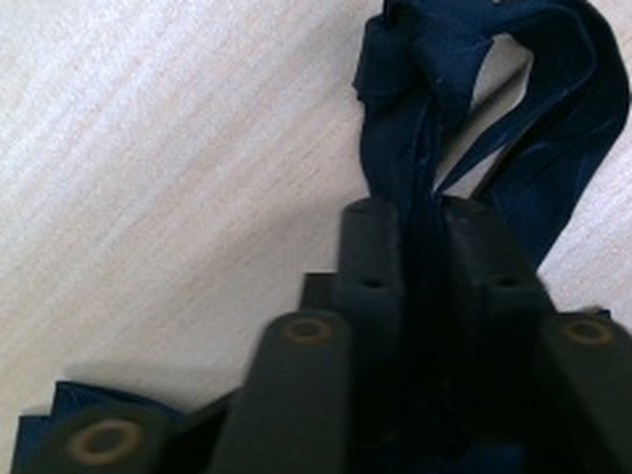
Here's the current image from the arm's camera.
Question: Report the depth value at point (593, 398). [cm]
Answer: approx. 5.9 centimeters

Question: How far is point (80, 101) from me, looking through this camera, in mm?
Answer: approx. 110 millimeters

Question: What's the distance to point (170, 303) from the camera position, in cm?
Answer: approx. 11.3 centimeters

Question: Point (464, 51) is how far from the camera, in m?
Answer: approx. 0.087 meters

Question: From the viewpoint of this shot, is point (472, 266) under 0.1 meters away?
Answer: yes

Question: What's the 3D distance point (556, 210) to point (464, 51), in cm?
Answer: approx. 3.1 centimeters

